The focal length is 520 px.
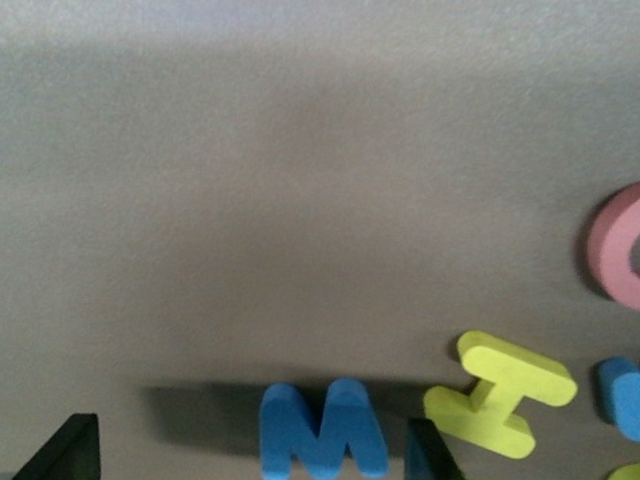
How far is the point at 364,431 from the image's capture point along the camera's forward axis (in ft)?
0.486

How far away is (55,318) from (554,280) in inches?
5.51

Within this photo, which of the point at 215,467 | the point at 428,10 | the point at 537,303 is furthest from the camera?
the point at 215,467

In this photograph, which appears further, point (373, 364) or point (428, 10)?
point (373, 364)

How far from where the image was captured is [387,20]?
0.385 ft

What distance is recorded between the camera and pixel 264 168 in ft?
0.428

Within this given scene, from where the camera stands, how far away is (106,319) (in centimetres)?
14.8

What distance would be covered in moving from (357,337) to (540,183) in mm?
62

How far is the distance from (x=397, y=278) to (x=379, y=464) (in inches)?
2.21

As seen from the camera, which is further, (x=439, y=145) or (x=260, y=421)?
(x=260, y=421)

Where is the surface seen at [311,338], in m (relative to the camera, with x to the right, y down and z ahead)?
(-0.002, 0.028, 0.147)

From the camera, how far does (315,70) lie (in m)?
0.122

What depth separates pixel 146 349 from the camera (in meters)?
0.151

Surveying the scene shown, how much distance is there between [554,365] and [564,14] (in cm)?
8.7

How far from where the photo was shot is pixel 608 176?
12.8 cm

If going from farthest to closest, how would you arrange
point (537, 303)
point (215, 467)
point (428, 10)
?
point (215, 467)
point (537, 303)
point (428, 10)

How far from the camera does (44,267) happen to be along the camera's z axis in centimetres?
14.3

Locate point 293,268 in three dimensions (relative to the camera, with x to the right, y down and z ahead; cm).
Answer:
(-0.7, 0.8, 14.0)

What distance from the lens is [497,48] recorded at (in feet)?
0.390

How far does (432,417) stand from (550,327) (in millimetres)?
40

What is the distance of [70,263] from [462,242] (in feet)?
0.351

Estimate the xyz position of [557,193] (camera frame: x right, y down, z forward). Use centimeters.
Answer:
(5.7, -1.1, 13.0)

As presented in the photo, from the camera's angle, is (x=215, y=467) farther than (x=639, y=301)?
Yes
